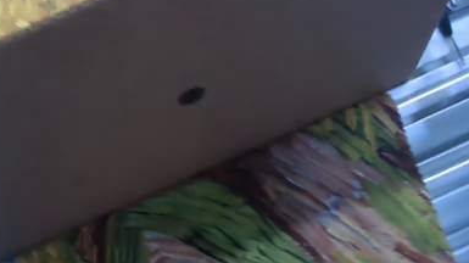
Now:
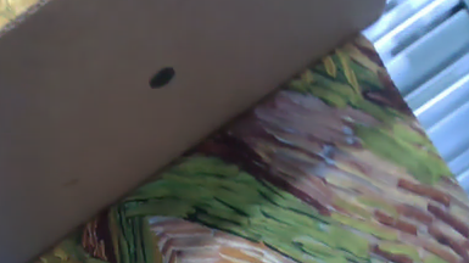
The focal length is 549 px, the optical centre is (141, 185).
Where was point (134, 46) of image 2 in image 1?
[171, 60]
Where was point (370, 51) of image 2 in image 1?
[393, 111]
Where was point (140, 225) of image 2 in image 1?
[136, 238]
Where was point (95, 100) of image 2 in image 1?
[122, 105]
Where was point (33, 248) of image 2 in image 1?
[26, 240]
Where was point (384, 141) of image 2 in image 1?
[390, 202]
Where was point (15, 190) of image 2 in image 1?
[23, 178]
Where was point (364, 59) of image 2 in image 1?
[386, 117]
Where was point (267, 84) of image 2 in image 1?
[287, 124]
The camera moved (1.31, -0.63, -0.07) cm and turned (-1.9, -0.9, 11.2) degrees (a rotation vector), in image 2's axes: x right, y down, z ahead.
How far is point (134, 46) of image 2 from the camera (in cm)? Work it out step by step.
Same point in image 1: (171, 60)
Lens distortion: small
With the camera's turn undone = (171, 60) rotated by (1.9, 0.9, -11.2) degrees = (153, 36)
Shift in x = 153 − 134 = 19 px
Pixels from centre = 153 − 141 = 12 px
Depth = (focal length × move right − pixels from centre × move ahead) ÷ shift = (549 × 1.31 − 12 × (-0.07)) ÷ 19 = (719.19 − (-0.84)) ÷ 19 = 720.03 ÷ 19 = 37.9 cm
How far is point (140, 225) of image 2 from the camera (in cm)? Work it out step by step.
Same point in image 1: (136, 238)
Lens distortion: small
With the camera's turn undone = (136, 238) rotated by (1.9, 0.9, -11.2) degrees = (153, 219)
Shift in x = 153 − 140 = 13 px
Pixels from centre = 153 − 141 = 12 px
Depth = (focal length × move right − pixels from centre × move ahead) ÷ shift = (549 × 1.31 − 12 × (-0.07)) ÷ 13 = (719.19 − (-0.84)) ÷ 13 = 720.03 ÷ 13 = 55.4 cm
